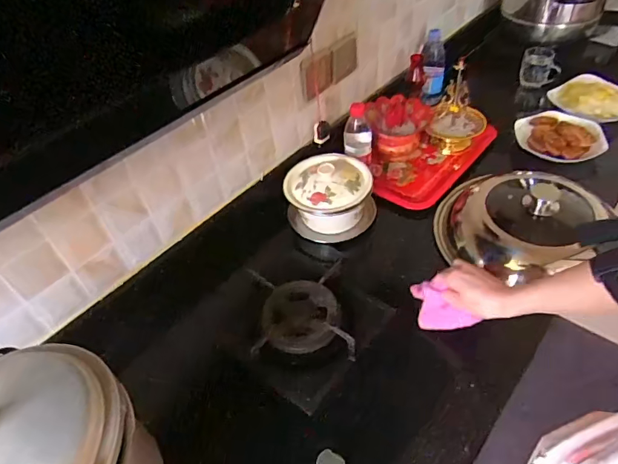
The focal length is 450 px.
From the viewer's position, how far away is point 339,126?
1062mm

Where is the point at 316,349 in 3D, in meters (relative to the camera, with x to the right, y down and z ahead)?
(0.013, 0.192, 0.733)

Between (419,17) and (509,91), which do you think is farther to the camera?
(509,91)

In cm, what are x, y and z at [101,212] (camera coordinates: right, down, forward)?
(-32.0, -3.0, 69.5)

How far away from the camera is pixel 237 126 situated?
0.85 meters

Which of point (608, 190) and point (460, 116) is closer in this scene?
point (460, 116)

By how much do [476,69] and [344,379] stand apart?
115.0 cm

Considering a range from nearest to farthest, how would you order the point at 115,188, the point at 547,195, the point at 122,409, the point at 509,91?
the point at 122,409 → the point at 115,188 → the point at 547,195 → the point at 509,91

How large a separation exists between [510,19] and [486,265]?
36.57 inches

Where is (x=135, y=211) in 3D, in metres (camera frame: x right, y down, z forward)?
(-0.288, -0.035, 0.747)

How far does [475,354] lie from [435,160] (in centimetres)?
54.8

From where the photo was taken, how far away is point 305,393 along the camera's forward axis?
712mm

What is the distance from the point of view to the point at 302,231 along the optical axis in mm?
945

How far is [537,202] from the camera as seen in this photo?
834 mm

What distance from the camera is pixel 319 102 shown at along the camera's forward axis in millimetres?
1016

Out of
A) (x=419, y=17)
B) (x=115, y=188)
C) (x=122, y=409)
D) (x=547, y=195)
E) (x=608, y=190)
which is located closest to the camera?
(x=122, y=409)

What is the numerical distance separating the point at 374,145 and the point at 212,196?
1.394ft

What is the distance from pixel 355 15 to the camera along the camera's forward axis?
1.01 m

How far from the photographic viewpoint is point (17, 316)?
669 millimetres

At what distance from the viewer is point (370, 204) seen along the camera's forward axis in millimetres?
974

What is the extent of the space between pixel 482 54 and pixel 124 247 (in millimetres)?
1240

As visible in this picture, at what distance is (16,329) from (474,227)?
833mm
